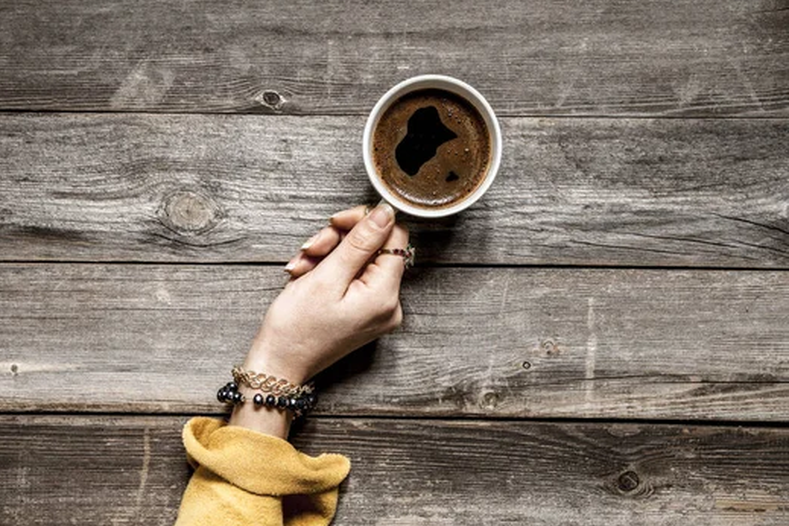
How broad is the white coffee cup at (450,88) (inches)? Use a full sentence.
The true width of the white coffee cup at (450,88) is 3.5 in.
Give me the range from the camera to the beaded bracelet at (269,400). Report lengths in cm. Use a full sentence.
The beaded bracelet at (269,400) is at a depth of 71.0 cm.
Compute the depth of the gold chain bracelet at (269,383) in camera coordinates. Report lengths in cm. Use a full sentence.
The depth of the gold chain bracelet at (269,383) is 71.3 cm.
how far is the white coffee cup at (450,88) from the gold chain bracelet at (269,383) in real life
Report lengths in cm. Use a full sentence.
The direct distance between the gold chain bracelet at (269,383) and the white coffee cup at (450,88) works out to 22.6 cm.
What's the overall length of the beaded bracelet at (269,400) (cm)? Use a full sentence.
Judging from the image, the beaded bracelet at (269,400) is about 6.6 cm long.
